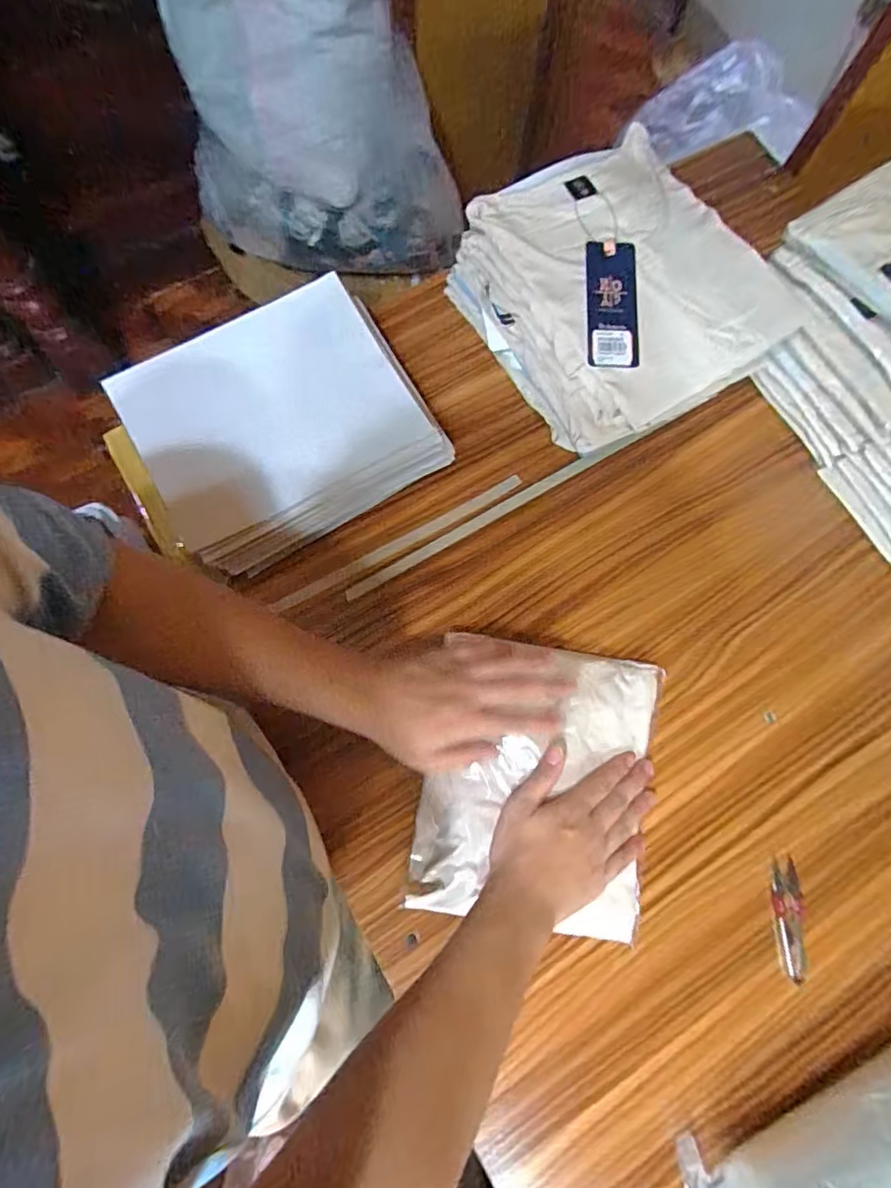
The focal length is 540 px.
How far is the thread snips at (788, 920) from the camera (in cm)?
50.6
